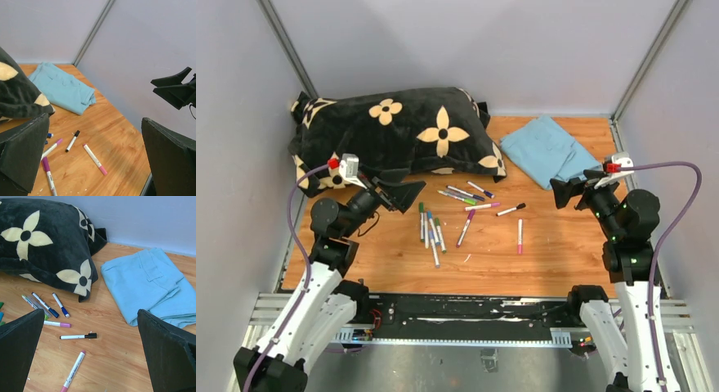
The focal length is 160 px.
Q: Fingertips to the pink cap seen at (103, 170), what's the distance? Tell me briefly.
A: 0.426 m in a straight line.
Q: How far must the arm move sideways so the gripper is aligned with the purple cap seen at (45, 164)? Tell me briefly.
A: Approximately 0.133 m left.
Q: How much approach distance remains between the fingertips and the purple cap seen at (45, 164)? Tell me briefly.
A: 0.056 m in the pointing direction.
